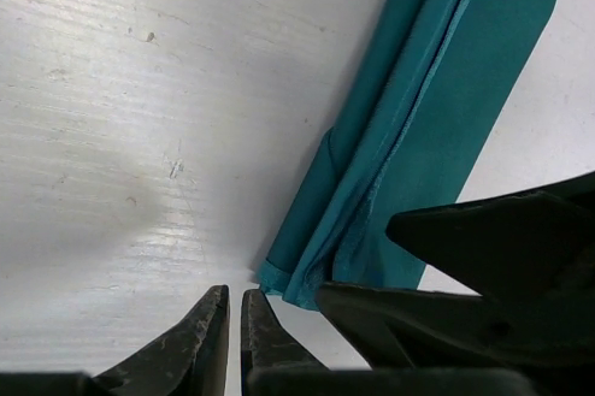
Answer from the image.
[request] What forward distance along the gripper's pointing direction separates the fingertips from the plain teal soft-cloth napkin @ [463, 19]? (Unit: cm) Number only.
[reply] 12.2
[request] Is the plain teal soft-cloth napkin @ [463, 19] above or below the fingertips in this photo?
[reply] above
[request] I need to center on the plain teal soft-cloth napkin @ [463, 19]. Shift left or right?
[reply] right
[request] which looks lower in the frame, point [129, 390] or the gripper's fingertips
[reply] point [129, 390]
